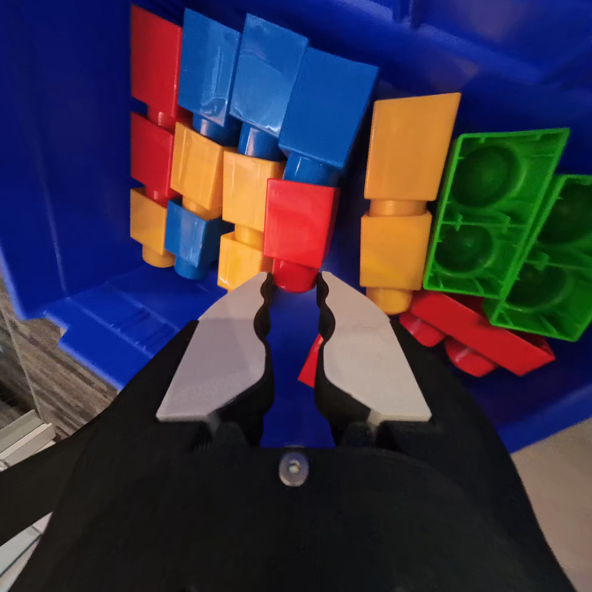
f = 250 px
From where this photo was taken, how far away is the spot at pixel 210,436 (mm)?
Close to 64 millimeters.
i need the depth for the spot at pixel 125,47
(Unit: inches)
Approximately 5.0 inches.
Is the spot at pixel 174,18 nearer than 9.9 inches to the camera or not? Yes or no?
Yes.
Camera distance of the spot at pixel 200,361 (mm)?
Maybe 77 millimeters.
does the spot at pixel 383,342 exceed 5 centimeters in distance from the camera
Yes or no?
Yes.
